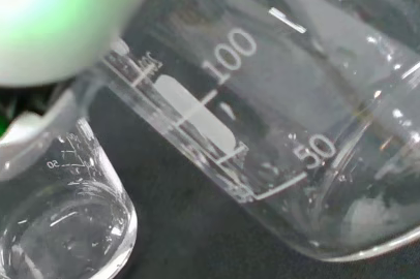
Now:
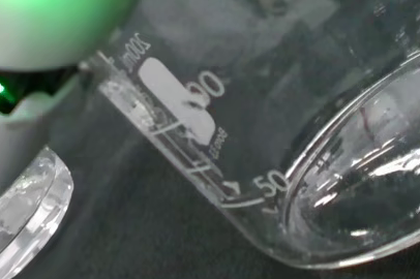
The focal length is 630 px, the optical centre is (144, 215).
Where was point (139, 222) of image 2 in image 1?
out of view
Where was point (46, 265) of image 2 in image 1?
out of view
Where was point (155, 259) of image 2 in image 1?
out of view
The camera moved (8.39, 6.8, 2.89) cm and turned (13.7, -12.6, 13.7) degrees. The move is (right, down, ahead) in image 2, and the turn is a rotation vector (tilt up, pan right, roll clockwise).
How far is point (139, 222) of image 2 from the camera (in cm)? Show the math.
Match in image 1: out of view, so can't triangulate
Depth ~ 17.1 cm
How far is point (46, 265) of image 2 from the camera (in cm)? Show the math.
Match in image 1: out of view, so can't triangulate
Depth ~ 19.1 cm
